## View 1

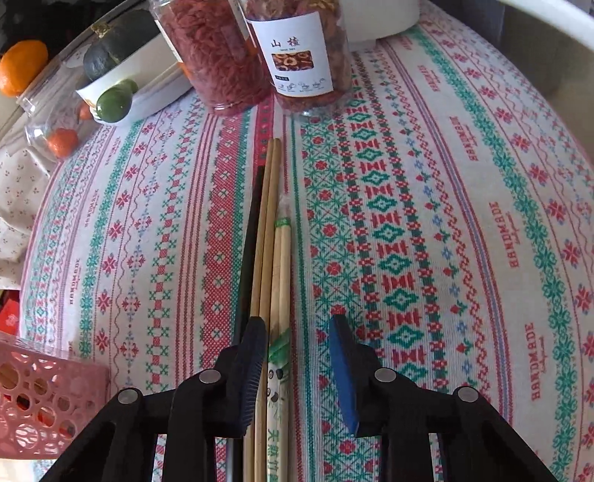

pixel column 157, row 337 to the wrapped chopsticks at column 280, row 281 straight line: 8 centimeters.
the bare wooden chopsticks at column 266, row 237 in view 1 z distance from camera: 15 centimeters.
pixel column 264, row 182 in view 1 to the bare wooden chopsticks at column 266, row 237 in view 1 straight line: 4 centimeters.
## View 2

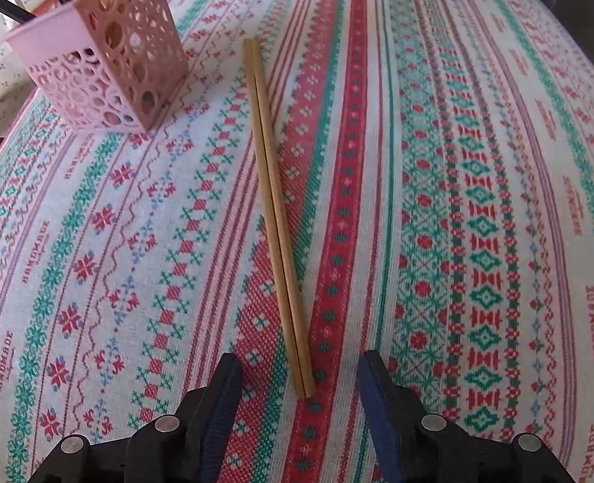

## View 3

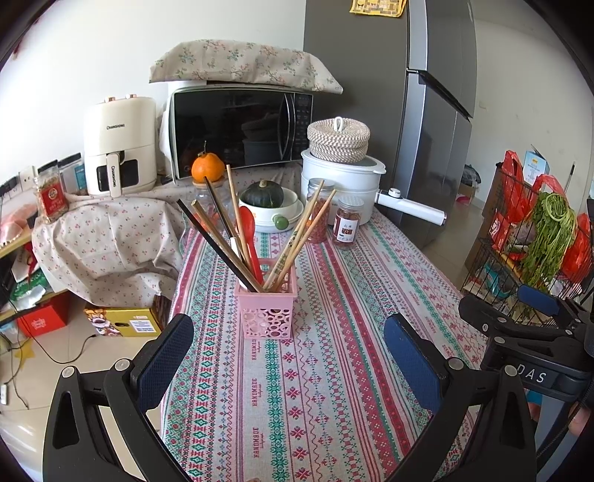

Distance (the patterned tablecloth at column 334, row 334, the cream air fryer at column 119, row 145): 68 centimeters.
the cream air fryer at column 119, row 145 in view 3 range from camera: 44 centimeters.
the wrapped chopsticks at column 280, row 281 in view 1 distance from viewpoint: 14 centimeters.
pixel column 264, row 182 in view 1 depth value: 17 centimeters.
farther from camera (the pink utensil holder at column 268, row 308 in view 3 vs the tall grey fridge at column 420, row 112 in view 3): The tall grey fridge.
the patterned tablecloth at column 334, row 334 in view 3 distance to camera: 34 centimeters.
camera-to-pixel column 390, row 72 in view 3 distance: 55 centimeters.
